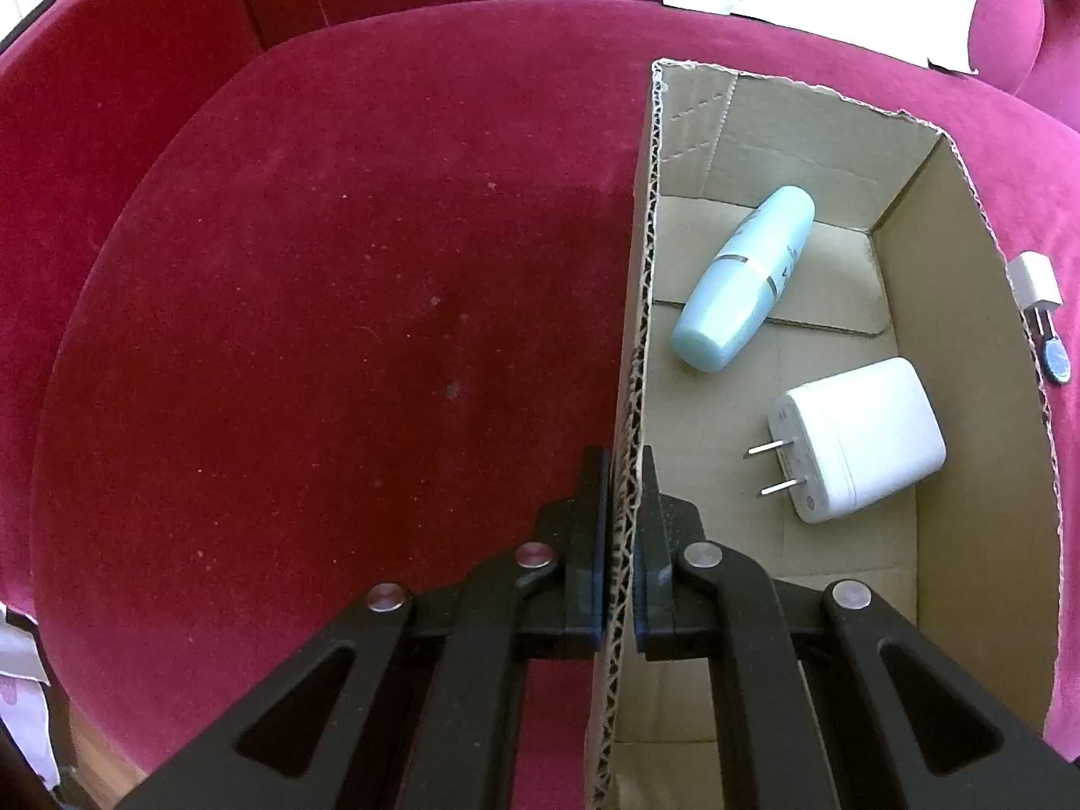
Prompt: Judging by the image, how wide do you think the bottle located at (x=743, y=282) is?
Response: About 2.5 centimeters

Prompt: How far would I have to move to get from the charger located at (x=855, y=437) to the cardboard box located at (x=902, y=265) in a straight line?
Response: About 8.8 centimeters

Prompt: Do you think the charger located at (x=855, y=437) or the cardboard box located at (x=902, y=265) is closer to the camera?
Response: The charger

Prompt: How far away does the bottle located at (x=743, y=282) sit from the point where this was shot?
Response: About 14.5 centimeters

